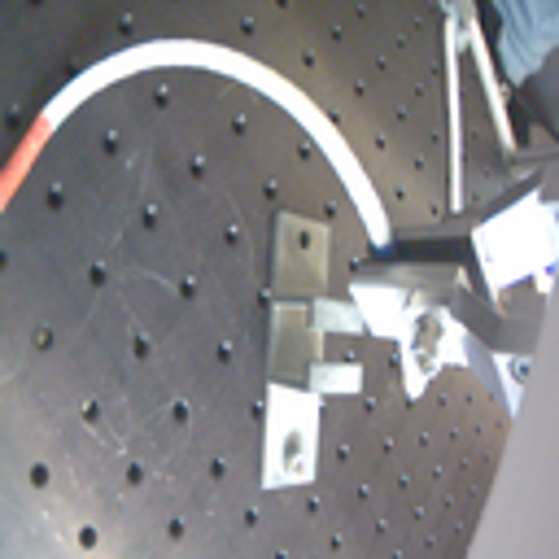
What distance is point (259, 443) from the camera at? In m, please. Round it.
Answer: 0.19 m.
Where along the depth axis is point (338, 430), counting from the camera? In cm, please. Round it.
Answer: 22 cm.
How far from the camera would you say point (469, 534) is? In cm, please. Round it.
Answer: 30 cm.
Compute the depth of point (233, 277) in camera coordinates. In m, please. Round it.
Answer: 0.18 m.
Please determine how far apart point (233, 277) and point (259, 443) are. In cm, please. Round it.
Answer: 5 cm.
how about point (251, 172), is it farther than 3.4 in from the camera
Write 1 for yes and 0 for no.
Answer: 1
